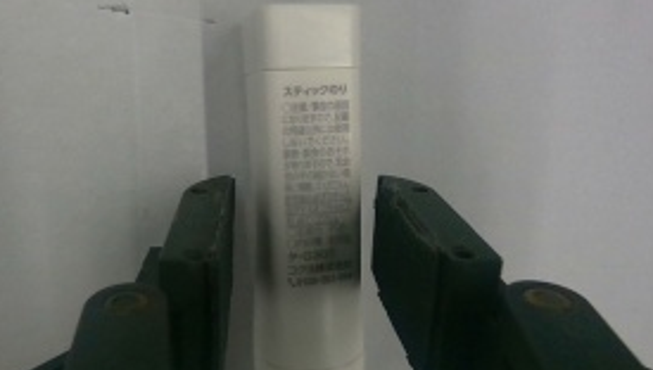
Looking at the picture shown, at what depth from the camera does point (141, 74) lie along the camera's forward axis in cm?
10.2

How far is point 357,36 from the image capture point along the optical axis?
0.10 metres

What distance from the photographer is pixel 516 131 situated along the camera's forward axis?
0.448 feet

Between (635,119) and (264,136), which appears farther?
(635,119)

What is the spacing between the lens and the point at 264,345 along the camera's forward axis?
0.10 meters

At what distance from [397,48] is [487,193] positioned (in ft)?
0.14

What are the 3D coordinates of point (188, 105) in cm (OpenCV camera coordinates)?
(-2.9, -1.7, 10.7)

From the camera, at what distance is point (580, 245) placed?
15.0cm

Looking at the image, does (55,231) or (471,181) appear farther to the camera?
(471,181)

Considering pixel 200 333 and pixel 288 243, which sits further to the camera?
pixel 288 243

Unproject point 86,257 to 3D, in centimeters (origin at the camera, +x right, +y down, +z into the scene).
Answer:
(-5.1, 1.6, 10.4)

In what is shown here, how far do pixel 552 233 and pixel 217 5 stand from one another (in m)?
0.10

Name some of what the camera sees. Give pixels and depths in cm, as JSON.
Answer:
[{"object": "white cylindrical glue stick", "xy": [307, 226], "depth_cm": 8.8}]

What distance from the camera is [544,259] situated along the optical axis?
14.7cm

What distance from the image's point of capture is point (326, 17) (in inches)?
3.67

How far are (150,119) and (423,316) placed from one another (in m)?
0.07

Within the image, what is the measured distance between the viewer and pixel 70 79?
0.10 meters

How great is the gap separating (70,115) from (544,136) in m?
0.11
